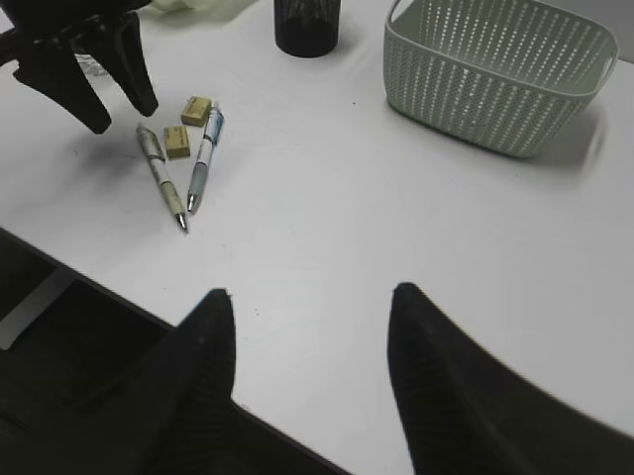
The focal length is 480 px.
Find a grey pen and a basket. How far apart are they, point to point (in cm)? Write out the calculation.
Grey pen: pixel (216, 119), depth ≈ 49.1 cm
Basket: pixel (463, 69), depth ≈ 43.2 cm
Gap across the image ≈ 23.3 cm
Depth gap = 49.1 − 43.2 = 5.9 cm
Distance = √(gap across the image² + depth gap²) = √(23.3² + 5.9²) = 24.0 cm
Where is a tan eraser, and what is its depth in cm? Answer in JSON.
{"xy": [176, 139], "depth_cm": 46.6}
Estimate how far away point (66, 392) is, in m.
1.003
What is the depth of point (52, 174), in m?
0.446
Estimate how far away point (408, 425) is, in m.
0.105
